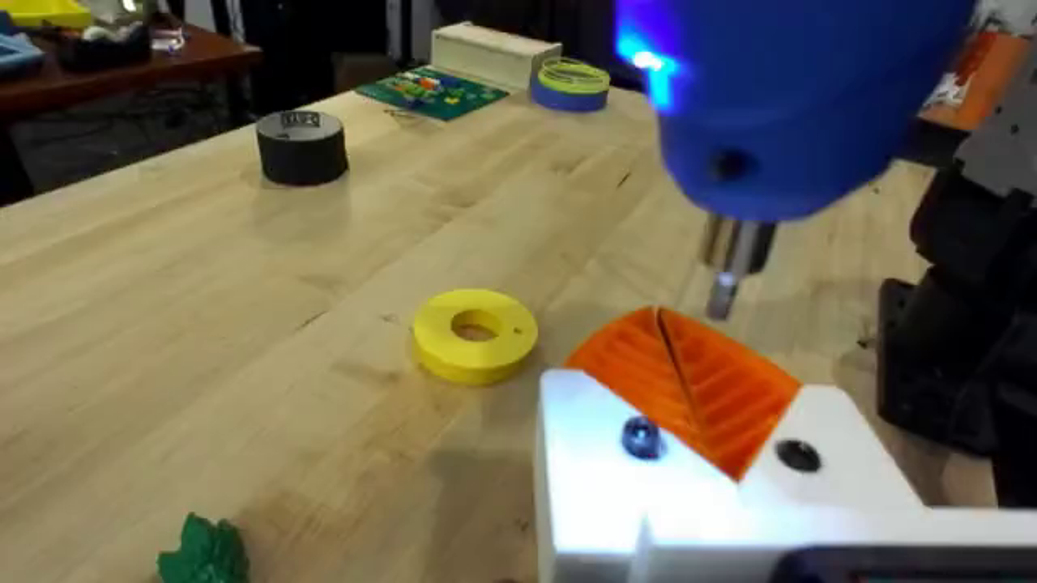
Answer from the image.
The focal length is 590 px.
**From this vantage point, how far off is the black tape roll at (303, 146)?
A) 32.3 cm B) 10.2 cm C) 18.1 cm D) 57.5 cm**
D) 57.5 cm

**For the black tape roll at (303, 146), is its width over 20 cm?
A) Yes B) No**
B) No

